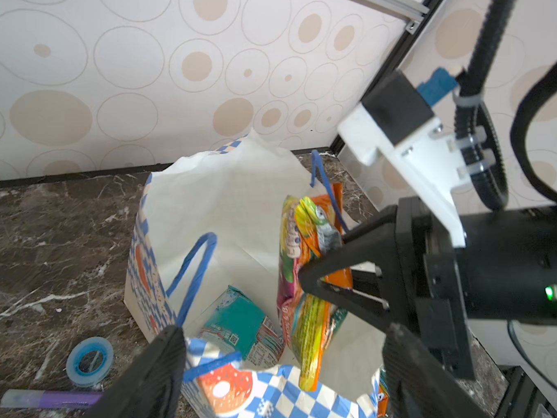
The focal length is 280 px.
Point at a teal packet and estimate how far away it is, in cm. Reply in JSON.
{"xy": [239, 329], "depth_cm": 43.2}
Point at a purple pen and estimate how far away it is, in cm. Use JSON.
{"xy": [18, 399], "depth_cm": 30.6}
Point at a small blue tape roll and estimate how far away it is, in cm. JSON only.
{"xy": [92, 344], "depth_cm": 35.7}
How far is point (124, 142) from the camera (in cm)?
55.5
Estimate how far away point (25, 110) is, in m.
0.423
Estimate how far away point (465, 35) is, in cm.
66.1
